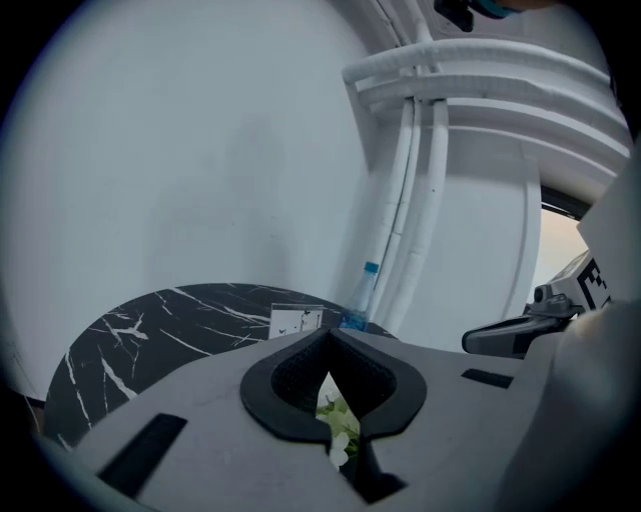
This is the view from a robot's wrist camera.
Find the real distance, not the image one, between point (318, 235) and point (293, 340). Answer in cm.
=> 73.4 cm.
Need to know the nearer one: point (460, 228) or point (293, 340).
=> Point (293, 340).
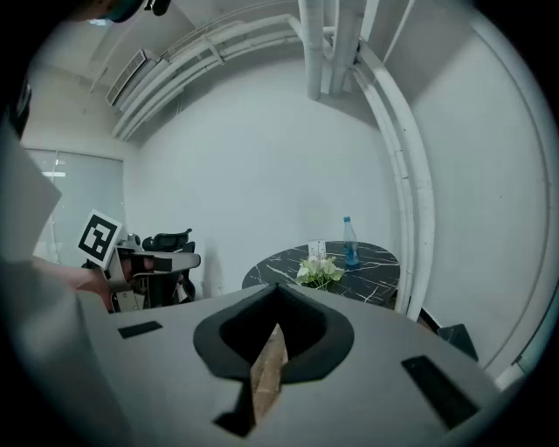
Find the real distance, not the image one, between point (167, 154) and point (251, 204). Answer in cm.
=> 149.5 cm.
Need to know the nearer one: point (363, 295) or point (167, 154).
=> Point (363, 295).
